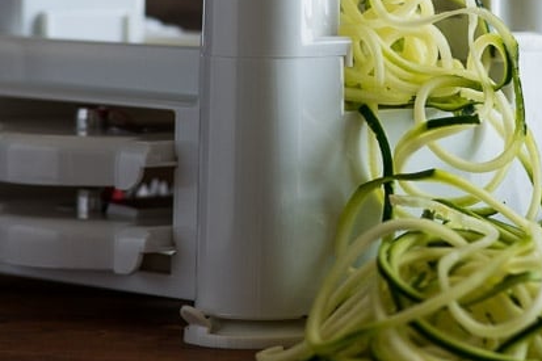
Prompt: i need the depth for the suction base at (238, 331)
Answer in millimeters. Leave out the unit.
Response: 736

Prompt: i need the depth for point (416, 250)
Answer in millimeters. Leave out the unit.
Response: 712

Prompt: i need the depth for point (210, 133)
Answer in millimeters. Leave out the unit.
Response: 736

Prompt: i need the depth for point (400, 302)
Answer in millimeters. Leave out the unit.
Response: 693

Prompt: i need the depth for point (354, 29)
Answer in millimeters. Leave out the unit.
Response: 759

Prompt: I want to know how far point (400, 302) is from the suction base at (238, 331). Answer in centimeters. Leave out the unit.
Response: 6.8

